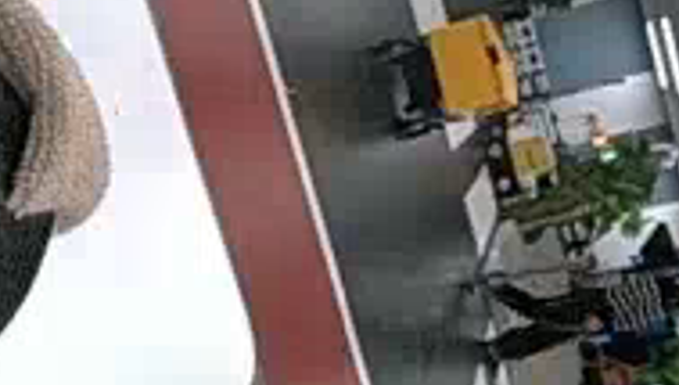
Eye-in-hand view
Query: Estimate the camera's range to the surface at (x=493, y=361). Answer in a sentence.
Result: Measured from the camera, the surface at (x=493, y=361) is 20.3ft away.
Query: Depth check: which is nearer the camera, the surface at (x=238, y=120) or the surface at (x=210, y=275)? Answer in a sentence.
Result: Checking the surface at (x=238, y=120) against the surface at (x=210, y=275), the one with less depth is the surface at (x=210, y=275).
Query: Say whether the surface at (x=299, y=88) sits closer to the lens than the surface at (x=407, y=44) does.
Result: Yep.
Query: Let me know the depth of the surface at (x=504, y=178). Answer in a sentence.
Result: The range from the camera to the surface at (x=504, y=178) is 29.2ft.
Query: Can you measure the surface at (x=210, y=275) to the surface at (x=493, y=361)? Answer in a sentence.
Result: The estimated distance from the surface at (x=493, y=361) to the surface at (x=210, y=275) is 19.6ft.
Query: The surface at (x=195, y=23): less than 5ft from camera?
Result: Nope.
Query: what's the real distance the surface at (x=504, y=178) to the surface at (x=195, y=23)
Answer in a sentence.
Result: As the crow flies, the surface at (x=504, y=178) to the surface at (x=195, y=23) is 22.3ft.
